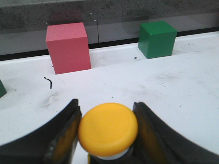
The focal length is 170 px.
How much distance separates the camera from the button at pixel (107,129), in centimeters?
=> 9.7 cm
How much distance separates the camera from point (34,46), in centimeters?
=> 32.1 cm
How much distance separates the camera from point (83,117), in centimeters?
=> 10.7 cm
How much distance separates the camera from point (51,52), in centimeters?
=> 24.9 cm
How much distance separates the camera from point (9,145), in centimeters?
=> 6.4 cm
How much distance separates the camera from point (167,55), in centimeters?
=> 30.9 cm
